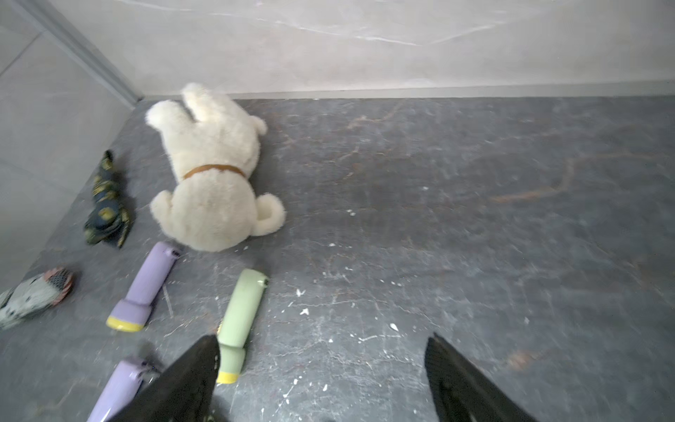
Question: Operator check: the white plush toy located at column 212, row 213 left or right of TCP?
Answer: left

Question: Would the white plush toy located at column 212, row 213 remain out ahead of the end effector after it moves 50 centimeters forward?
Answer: no

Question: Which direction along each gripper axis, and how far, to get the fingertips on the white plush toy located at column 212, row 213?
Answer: 14.5 centimeters left, 4.8 centimeters down and 20.3 centimeters forward

